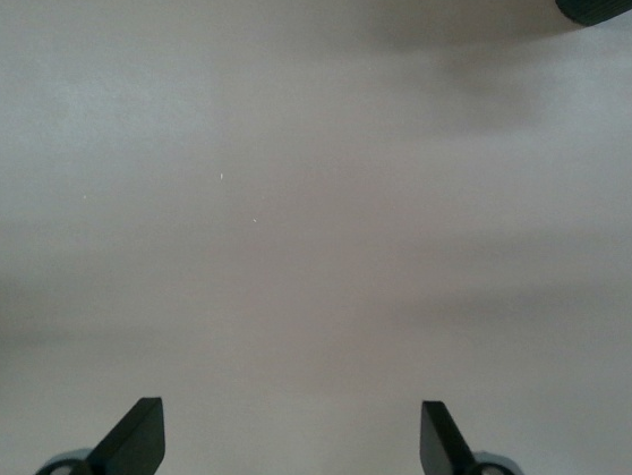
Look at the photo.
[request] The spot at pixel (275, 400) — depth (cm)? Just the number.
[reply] 60.6
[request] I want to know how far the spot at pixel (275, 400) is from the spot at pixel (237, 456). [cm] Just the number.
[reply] 10.7
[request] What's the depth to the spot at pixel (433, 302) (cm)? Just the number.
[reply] 57.6
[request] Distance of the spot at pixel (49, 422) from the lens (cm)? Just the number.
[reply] 61.6
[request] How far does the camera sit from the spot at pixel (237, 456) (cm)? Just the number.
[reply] 62.4
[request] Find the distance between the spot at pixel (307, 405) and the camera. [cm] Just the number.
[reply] 60.7
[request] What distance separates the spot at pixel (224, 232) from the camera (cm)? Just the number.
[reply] 56.2
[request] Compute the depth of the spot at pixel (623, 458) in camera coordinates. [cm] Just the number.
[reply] 61.7
